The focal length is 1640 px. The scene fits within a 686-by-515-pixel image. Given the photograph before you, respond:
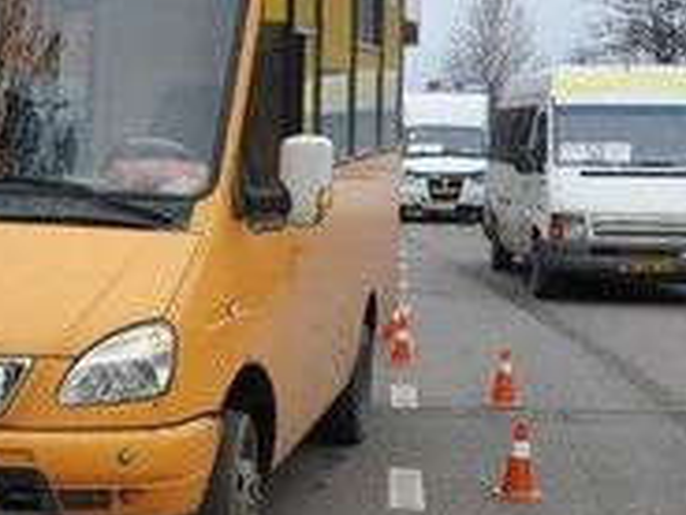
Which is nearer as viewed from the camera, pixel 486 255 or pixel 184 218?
pixel 184 218

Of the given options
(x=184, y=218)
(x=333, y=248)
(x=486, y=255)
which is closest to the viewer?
(x=184, y=218)

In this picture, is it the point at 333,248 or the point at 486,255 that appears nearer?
the point at 333,248

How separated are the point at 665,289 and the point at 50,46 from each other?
14.7 m

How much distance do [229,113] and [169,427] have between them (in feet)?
4.31

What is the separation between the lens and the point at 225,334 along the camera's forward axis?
5917 millimetres

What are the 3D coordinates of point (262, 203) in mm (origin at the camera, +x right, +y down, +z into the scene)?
(-306, -206, 6284)

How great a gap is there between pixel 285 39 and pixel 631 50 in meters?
78.5

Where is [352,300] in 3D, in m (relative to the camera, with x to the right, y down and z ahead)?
(0.04, 0.23, 8.73)

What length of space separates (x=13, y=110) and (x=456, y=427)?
4.68 metres

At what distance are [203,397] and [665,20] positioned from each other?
78.0 m

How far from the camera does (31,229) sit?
5816mm

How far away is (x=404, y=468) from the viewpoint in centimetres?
881

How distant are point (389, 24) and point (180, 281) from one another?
14.8ft

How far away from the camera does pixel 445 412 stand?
10.7 meters

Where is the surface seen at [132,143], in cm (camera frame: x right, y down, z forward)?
(-79, -43, 615)

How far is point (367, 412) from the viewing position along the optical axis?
10131 mm

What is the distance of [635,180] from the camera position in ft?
58.2

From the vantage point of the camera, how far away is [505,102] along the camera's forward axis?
22.3m

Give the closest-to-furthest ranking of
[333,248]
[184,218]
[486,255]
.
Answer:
[184,218], [333,248], [486,255]

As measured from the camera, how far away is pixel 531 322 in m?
16.3

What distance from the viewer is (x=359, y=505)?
7.85 m
